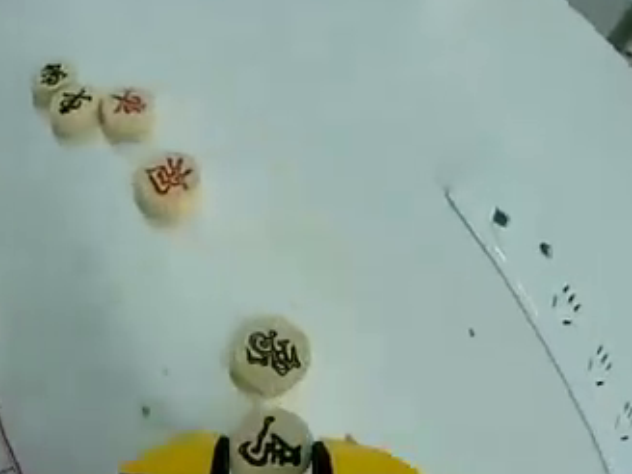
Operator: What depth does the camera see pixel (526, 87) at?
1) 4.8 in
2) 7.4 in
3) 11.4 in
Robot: 3) 11.4 in
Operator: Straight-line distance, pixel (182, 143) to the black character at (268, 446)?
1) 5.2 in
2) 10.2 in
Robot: 1) 5.2 in
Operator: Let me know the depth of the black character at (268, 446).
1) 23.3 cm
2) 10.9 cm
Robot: 2) 10.9 cm
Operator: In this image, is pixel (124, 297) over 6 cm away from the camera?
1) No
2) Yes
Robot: 2) Yes
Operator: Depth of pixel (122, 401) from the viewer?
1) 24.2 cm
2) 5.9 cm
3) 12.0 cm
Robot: 3) 12.0 cm
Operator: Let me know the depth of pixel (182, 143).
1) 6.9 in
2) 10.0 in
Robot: 1) 6.9 in
